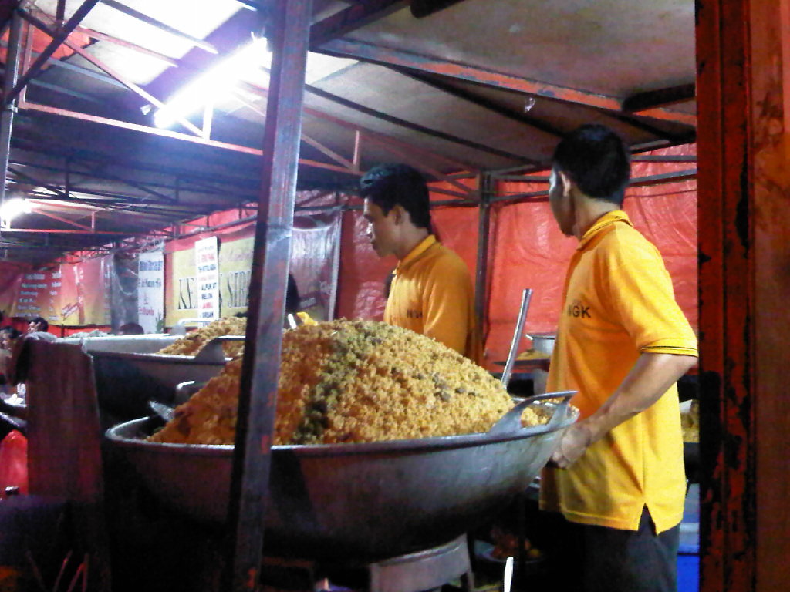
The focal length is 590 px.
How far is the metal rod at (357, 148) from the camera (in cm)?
501.2
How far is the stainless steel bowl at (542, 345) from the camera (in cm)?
383.6
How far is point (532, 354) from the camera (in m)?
3.799
